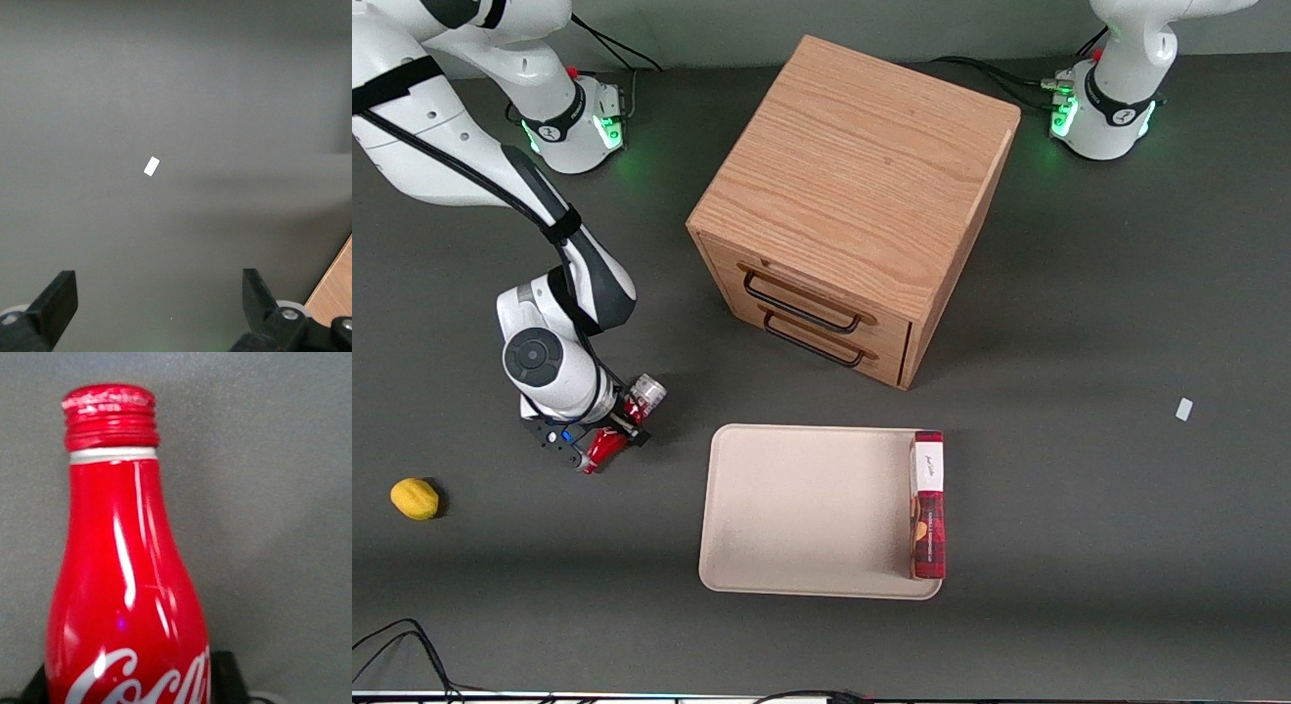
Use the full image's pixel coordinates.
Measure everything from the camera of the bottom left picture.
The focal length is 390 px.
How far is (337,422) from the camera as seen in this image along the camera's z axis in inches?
5.96

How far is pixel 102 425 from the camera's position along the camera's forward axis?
0.108 metres

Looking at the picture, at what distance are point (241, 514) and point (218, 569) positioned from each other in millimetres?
23

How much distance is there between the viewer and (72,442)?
0.363 feet

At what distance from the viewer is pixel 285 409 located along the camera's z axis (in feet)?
0.490

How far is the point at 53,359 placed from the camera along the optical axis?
0.142m

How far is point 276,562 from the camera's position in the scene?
0.506ft

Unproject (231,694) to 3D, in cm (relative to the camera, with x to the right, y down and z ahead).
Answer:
(1.6, 4.9, 11.4)

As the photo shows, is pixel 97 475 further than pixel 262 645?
No

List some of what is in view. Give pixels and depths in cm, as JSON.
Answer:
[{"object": "coke bottle", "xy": [122, 595], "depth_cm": 10.7}]

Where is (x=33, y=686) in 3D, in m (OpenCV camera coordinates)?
(-0.045, 0.050, 0.120)

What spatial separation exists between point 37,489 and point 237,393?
8.4cm

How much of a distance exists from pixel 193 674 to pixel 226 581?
0.153 ft

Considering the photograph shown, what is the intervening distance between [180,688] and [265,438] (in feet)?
0.312

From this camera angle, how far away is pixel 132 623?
10.6 cm

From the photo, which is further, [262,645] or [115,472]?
[262,645]

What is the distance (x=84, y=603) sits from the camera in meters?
0.107
